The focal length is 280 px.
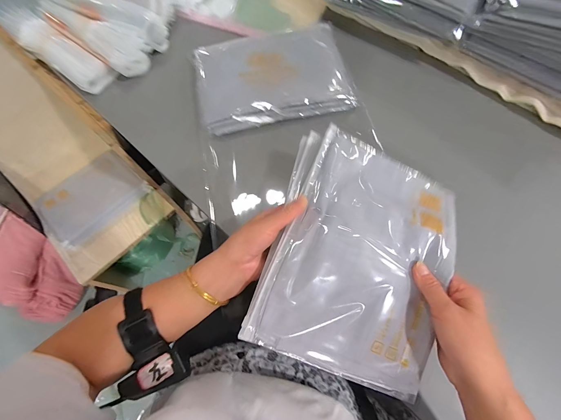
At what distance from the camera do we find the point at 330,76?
54.4 cm

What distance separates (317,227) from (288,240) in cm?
3.9

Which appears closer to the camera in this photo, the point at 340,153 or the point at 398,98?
the point at 340,153

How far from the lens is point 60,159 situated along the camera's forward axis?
0.88 metres

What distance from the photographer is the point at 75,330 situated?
0.30 m

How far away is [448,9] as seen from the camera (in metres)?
0.50

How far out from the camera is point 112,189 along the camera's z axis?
0.91 metres

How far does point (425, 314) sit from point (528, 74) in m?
0.47

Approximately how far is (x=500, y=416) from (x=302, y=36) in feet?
2.17

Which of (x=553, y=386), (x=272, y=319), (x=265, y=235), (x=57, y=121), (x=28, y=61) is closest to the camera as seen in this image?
(x=272, y=319)

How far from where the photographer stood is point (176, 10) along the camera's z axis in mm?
660

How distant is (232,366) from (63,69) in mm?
662

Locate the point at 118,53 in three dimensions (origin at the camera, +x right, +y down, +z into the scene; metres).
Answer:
(-0.323, -0.313, 0.559)

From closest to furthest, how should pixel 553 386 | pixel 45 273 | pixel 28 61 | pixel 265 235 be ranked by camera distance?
pixel 265 235 → pixel 553 386 → pixel 28 61 → pixel 45 273

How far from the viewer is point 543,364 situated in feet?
1.61

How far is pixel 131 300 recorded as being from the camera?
1.061 feet

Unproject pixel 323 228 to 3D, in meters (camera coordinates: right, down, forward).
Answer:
(0.052, 0.022, 0.340)

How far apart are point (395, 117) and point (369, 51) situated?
0.15 m

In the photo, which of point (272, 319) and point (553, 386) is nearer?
point (272, 319)

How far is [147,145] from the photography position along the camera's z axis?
75.6 cm

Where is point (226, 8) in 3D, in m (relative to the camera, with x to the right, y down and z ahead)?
(-0.140, -0.526, 0.733)

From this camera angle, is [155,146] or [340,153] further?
[155,146]

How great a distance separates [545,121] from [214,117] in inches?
23.12
